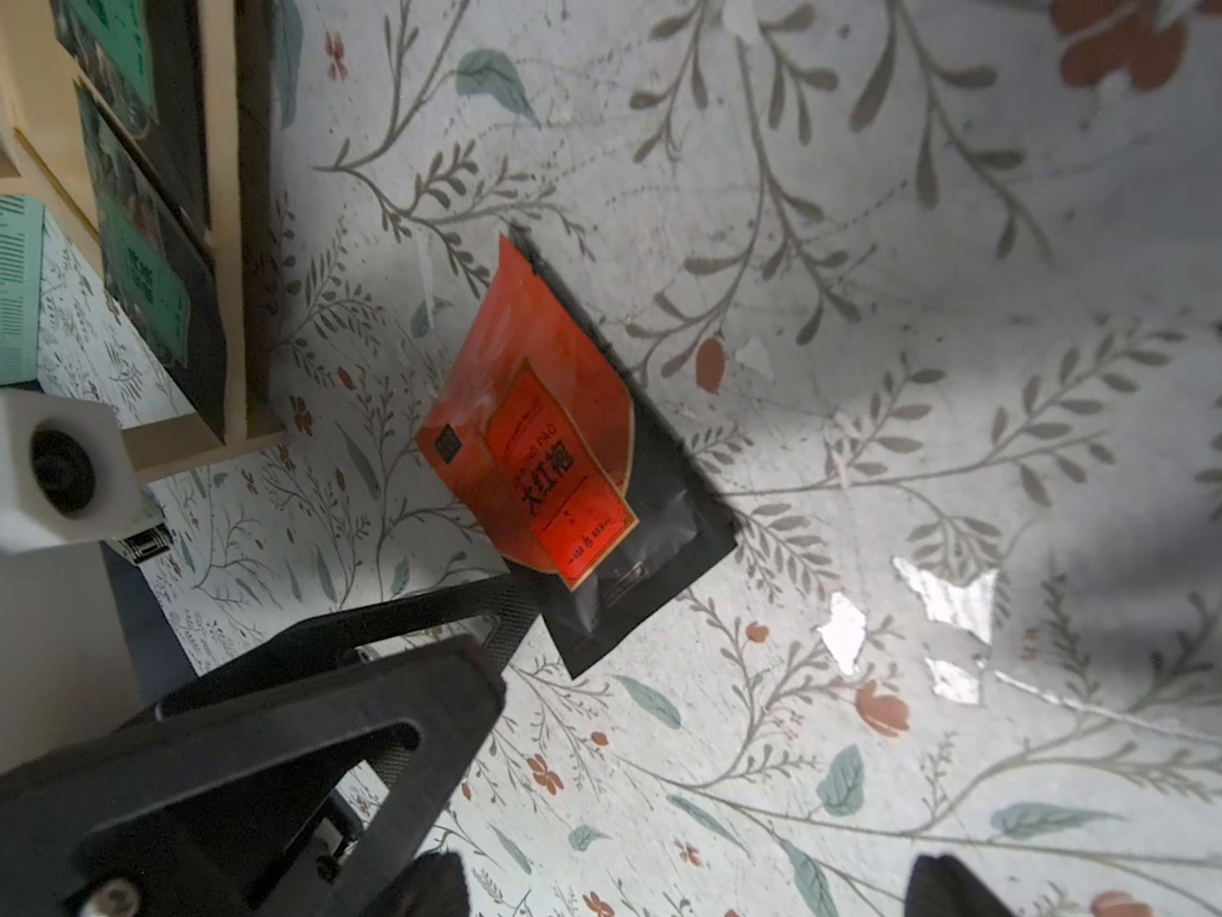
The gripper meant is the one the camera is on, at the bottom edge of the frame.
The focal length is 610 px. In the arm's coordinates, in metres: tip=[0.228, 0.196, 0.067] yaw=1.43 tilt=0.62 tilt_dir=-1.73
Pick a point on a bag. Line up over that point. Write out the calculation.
Bag: at (582, 488)
Where the gripper would land: (851, 672)
Offset right in the image ≈ -0.076 m
Offset up in the image ≈ 0.027 m
Image right, in the arm's axes = (cos(yaw), sin(yaw)) = (cos(1.43), sin(1.43)) = (0.140, 0.990)
Image up, in the arm's axes = (-sin(yaw), cos(yaw)) = (-0.990, 0.140)
Move = offset right × image right + offset up × image up = -0.076 × (0.140, 0.990) + 0.027 × (-0.990, 0.140) = (-0.037, -0.071) m
New position = tip + move = (0.228, 0.196) + (-0.037, -0.071) = (0.191, 0.125) m
Length of the move = √((-0.037)² + (-0.071)²) = 0.080 m
Lined up to begin with (within 0.02 m)? 0.080 ≥ 0.02, so no
